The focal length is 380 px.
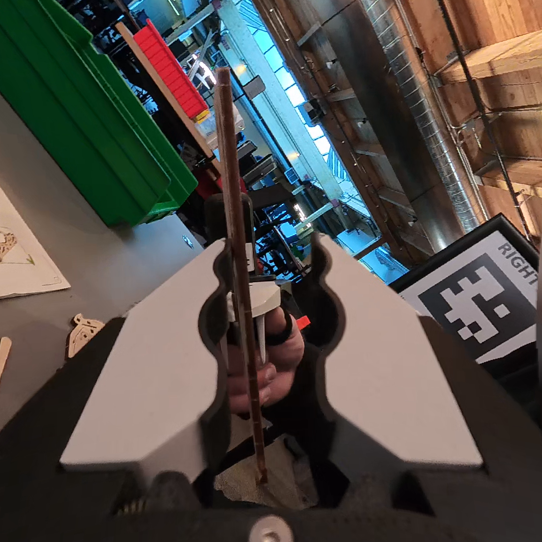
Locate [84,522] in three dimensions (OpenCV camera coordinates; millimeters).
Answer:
(-27, 36, 54)

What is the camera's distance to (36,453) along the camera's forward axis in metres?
0.063

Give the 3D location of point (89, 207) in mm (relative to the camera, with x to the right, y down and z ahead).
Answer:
(-221, -76, 464)

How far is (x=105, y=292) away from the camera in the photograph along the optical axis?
381 millimetres

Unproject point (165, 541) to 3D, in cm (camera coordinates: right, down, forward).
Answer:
(-1.4, 3.5, 4.8)

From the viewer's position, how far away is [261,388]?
0.317 m

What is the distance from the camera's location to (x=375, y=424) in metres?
0.067

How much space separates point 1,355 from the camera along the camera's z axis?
0.732ft

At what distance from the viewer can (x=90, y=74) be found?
1.413 feet

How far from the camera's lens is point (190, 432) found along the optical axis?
0.219 ft

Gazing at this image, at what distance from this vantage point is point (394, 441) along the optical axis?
0.064 m

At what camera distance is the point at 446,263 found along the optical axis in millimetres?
738
